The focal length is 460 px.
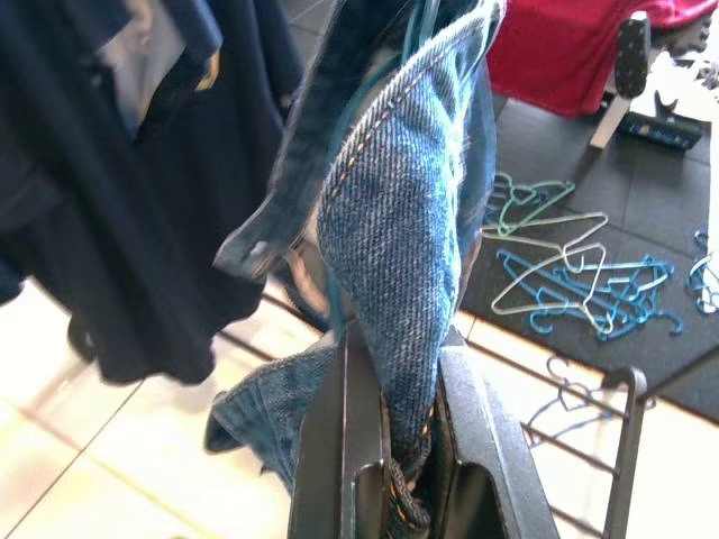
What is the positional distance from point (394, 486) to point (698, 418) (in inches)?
42.01

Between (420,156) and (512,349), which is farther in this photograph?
(512,349)

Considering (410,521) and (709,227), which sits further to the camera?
(709,227)

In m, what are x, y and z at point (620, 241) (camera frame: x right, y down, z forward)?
(0.652, -0.052, 1.127)

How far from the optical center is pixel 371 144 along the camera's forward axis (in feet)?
0.24

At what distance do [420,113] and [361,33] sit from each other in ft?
0.25

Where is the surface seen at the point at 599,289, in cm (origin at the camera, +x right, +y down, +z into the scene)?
(54.9, 6.0, 103.4)

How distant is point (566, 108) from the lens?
108.8 centimetres

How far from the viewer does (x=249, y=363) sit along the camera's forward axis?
2.974 ft

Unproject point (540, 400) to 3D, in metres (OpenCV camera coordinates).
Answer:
(0.357, 0.269, 0.889)

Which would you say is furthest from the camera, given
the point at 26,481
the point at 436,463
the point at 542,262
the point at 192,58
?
the point at 542,262

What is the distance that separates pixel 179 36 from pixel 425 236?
417mm

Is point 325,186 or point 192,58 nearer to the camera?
point 325,186

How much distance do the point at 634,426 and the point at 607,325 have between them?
0.29 m

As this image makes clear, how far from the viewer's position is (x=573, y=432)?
33.40 inches

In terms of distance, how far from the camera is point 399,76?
3.00 inches

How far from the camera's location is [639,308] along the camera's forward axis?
3.290 feet

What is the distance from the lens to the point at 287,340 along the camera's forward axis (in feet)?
3.08

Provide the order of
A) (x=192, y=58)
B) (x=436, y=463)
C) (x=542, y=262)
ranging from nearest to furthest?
(x=436, y=463) → (x=192, y=58) → (x=542, y=262)

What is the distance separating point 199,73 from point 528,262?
0.87m

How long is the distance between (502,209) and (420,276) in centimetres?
117.2

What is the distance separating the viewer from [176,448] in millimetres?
813

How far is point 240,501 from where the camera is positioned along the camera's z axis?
766 mm
